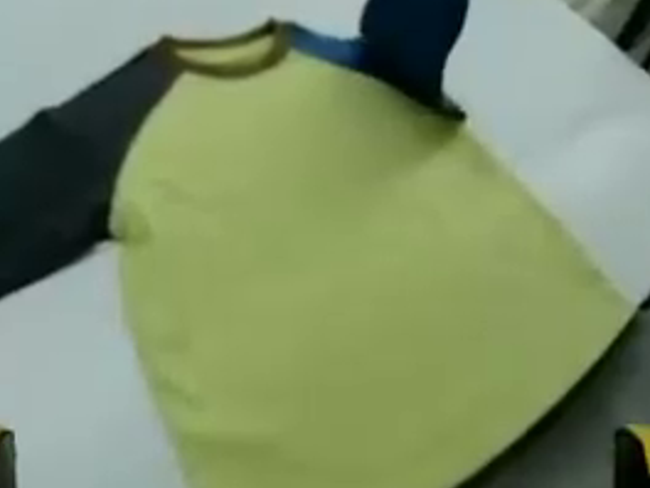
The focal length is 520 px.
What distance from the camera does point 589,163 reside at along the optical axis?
1.702ft

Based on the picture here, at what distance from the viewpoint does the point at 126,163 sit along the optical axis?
14.41 inches

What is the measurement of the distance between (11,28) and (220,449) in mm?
463

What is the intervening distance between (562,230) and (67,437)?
418 millimetres

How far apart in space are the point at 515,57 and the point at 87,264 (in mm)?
571

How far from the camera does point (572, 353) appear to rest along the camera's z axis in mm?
361

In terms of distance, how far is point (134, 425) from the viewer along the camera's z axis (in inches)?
10.47

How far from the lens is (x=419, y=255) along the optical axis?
382 mm

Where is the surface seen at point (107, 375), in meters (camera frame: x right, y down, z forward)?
(-0.126, 0.078, 0.279)

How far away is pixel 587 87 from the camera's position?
0.63 m

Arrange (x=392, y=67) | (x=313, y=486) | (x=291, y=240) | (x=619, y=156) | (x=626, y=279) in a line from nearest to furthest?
1. (x=313, y=486)
2. (x=291, y=240)
3. (x=626, y=279)
4. (x=392, y=67)
5. (x=619, y=156)

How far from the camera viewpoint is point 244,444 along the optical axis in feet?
0.90

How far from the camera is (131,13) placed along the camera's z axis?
492 millimetres

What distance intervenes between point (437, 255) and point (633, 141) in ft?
1.30

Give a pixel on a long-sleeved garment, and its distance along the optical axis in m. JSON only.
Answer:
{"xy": [341, 289], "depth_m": 0.349}

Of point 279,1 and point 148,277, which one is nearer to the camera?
point 148,277

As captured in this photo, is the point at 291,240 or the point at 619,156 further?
the point at 619,156

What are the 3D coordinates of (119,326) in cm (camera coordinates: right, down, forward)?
(-12.4, 5.1, 29.8)
